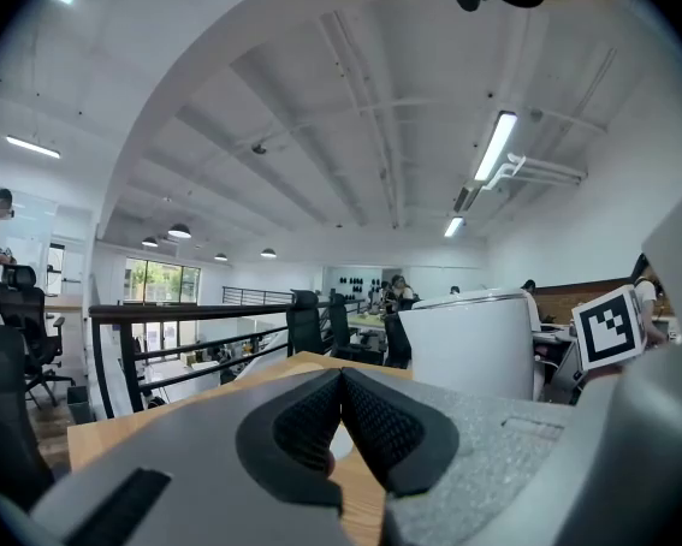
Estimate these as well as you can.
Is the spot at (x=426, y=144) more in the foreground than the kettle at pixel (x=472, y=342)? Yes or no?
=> no
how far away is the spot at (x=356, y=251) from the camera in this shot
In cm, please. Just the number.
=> 609.7
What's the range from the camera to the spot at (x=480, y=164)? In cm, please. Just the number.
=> 176.8
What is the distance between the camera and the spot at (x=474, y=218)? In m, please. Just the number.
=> 4.039
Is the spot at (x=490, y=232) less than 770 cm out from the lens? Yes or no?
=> yes
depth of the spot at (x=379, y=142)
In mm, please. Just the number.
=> 2266
